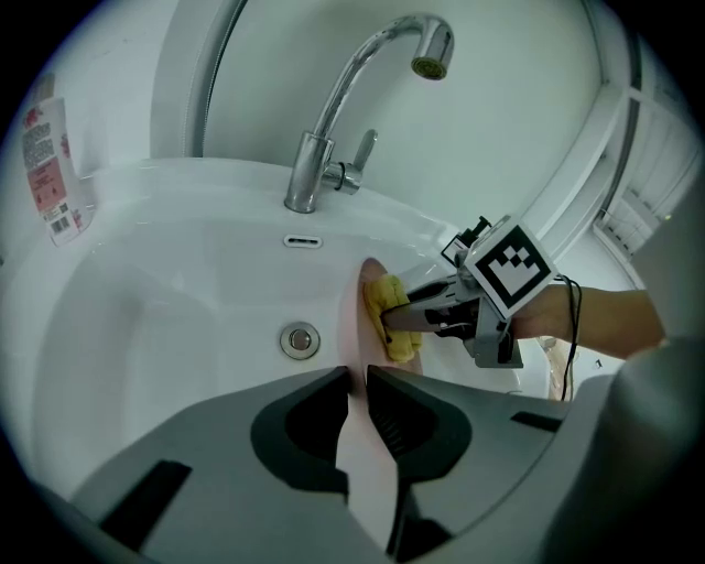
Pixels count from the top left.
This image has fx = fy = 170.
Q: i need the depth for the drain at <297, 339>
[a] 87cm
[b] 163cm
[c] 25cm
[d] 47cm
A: c
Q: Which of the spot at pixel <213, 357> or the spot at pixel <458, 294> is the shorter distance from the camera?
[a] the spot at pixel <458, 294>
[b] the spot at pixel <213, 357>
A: a
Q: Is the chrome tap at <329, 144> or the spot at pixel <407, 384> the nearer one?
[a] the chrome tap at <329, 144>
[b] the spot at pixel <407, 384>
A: b
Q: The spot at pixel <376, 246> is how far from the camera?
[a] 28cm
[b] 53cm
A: a
